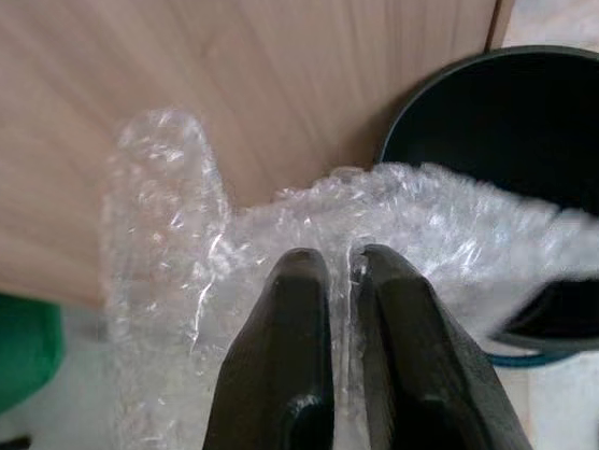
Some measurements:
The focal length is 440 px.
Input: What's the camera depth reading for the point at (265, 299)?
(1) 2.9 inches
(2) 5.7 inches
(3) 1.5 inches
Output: 1
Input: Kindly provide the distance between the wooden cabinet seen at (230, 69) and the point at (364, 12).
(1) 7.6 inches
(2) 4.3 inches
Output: 2
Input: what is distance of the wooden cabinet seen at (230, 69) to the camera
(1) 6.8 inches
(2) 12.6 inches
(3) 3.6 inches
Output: 2
